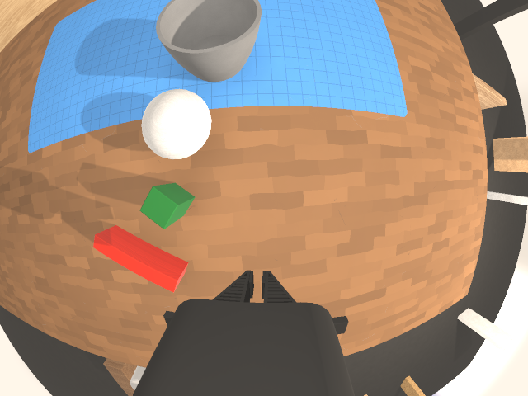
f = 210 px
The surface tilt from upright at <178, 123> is 65°.
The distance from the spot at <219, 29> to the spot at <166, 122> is 15.2 cm.
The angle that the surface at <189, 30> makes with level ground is 80°.
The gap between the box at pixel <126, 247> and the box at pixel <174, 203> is 5.4 cm.
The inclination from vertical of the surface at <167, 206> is 90°.
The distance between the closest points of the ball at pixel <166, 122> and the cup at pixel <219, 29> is 2.1 cm.
